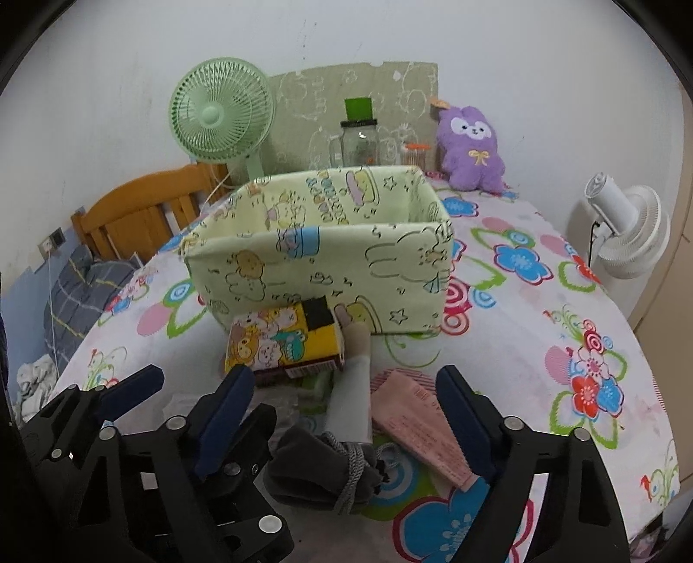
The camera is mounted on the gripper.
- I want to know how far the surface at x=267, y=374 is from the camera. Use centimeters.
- 15.6 cm.
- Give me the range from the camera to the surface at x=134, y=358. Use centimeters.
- 22.0 cm.
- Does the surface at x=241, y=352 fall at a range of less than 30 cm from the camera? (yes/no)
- Yes.
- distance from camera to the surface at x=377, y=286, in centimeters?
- 18.1 cm.
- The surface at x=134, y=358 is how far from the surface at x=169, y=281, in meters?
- 0.143 m.
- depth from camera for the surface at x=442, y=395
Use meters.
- 0.101 m.
